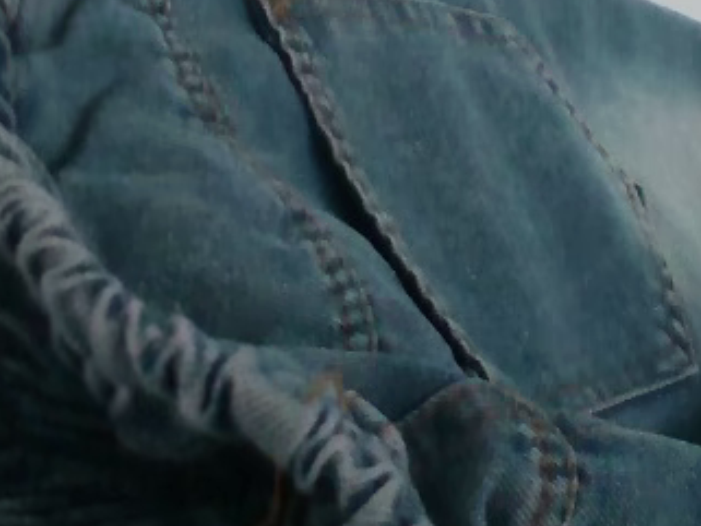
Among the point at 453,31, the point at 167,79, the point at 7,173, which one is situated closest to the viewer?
the point at 7,173

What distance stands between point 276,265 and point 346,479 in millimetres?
57

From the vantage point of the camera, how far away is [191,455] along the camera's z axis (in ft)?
0.683

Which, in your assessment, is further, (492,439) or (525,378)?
(525,378)

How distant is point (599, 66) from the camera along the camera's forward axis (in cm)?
43.4

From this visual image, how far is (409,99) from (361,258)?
7.6 centimetres

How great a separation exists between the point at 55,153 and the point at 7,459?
58 millimetres

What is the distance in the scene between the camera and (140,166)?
0.796ft

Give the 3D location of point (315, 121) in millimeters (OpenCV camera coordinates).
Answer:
(-8, -32, 302)

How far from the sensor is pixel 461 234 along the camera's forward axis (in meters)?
0.321

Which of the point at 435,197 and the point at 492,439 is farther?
the point at 435,197

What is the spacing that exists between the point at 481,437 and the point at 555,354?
8.8 cm

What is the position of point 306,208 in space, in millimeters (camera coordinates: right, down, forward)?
(-9, -11, 269)

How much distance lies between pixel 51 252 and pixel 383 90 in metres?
0.140

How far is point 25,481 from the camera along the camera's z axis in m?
0.207

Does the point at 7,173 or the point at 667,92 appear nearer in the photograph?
the point at 7,173

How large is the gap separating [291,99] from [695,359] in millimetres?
144

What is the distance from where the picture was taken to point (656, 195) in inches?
16.16

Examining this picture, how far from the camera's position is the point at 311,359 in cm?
23.6

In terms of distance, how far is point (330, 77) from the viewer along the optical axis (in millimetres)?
313

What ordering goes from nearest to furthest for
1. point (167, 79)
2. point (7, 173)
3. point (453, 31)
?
point (7, 173)
point (167, 79)
point (453, 31)

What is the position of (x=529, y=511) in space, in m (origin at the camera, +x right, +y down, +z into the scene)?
(0.032, 0.045, 0.242)

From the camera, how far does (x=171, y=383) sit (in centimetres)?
19.8
